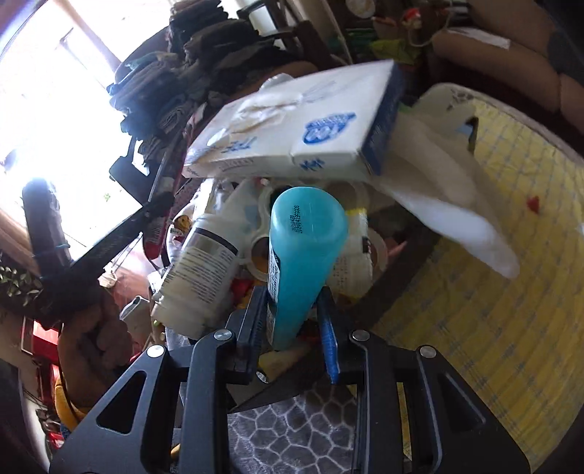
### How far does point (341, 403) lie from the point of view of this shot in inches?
The camera is separated from point (341, 403) by 7.1 in.

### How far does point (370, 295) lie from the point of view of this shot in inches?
The camera is separated from point (370, 295) by 5.2 in.

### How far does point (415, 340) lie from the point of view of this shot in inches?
The camera is separated from point (415, 340) by 7.2 in.

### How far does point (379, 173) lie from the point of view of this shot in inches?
The camera is separated from point (379, 173) by 4.8 in.

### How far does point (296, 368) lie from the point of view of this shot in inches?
The camera is separated from point (296, 368) by 4.9 in.

